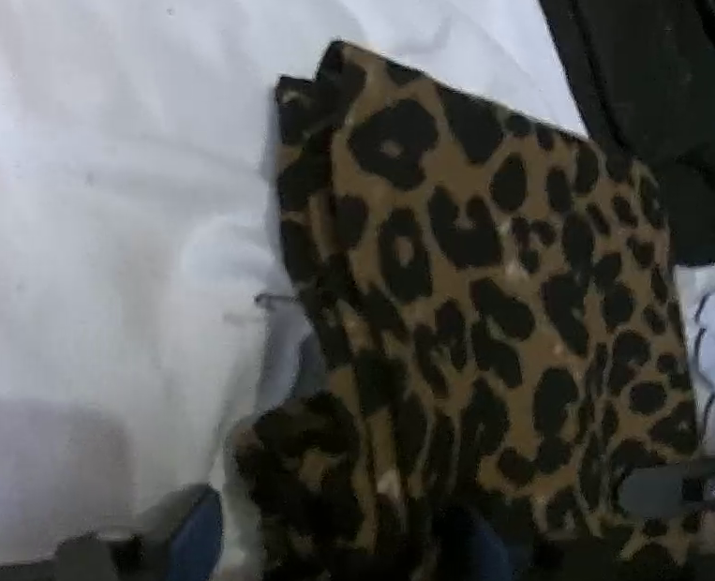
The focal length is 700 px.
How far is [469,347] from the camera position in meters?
0.181

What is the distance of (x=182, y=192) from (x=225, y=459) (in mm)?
62

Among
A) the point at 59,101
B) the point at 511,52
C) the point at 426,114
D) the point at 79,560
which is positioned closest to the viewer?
the point at 79,560

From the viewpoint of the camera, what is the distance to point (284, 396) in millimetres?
162

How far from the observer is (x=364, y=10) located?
215mm

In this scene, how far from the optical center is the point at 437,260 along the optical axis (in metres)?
0.176

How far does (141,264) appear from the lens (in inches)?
5.77

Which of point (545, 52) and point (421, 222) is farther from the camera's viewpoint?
point (545, 52)

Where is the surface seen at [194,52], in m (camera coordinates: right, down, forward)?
(-0.041, -0.062, 0.168)

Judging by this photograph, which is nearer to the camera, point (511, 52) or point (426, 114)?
point (426, 114)

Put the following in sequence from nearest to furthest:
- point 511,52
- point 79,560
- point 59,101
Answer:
point 79,560 → point 59,101 → point 511,52

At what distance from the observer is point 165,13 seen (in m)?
0.164

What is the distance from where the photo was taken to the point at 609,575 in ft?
0.281

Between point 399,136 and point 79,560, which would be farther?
point 399,136

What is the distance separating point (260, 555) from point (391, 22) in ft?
0.561

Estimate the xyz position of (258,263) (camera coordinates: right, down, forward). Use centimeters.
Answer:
(-2.4, -0.7, 16.7)

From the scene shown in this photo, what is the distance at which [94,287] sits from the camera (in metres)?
0.138

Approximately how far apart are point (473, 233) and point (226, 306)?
0.071 m

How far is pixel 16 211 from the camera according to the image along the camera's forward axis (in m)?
0.130

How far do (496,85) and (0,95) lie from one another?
0.180 metres

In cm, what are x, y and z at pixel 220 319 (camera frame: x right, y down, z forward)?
(-3.1, 0.6, 15.5)

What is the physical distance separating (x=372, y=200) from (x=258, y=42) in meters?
0.059
